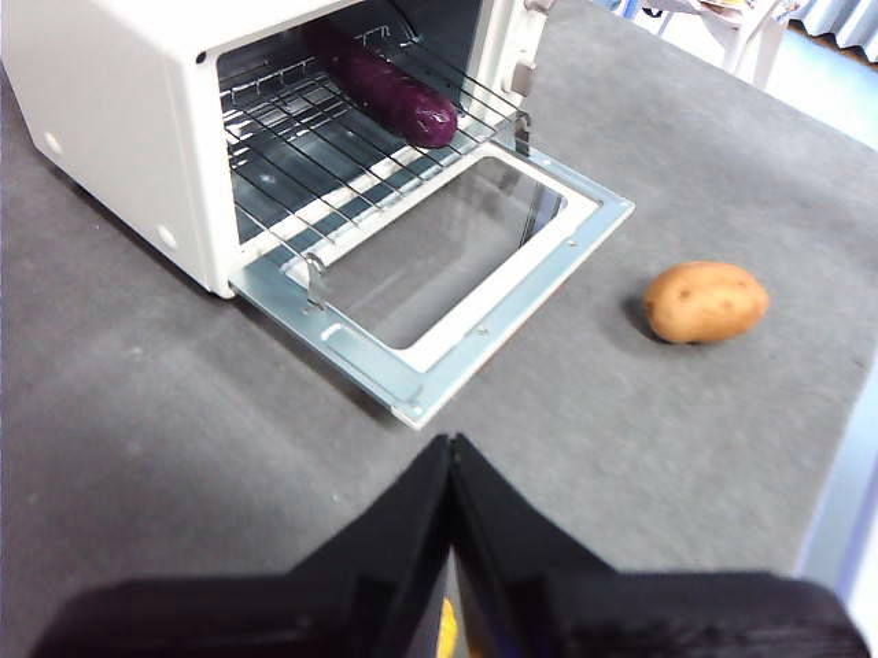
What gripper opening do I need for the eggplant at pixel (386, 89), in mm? 43 mm
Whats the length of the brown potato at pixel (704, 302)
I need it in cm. 9.3 cm
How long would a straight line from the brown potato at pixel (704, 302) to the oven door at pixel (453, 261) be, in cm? 19.5 cm
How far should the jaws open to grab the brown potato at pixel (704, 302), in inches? 2.5 in
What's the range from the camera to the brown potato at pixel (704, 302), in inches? 18.1 in
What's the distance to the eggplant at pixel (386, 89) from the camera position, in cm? 49.9 cm
